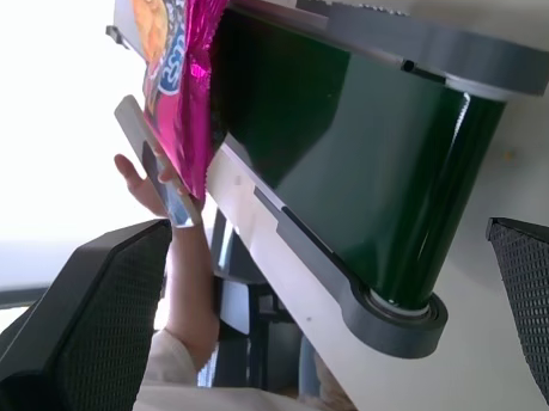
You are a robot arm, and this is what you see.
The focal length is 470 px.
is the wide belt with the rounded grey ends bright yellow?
no, it's dark green
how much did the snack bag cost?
can't tell from the photo
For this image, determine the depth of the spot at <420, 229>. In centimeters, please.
The distance from the camera to the spot at <420, 229> is 11.7 centimetres.
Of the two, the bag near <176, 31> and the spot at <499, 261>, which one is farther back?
Seen from the camera, of the bag near <176, 31> and the spot at <499, 261> the further one is the bag near <176, 31>.
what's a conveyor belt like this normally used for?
it's used to carry items along from one place to another.
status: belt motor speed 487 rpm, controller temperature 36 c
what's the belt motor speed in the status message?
the belt motor speed is 487 rpm.
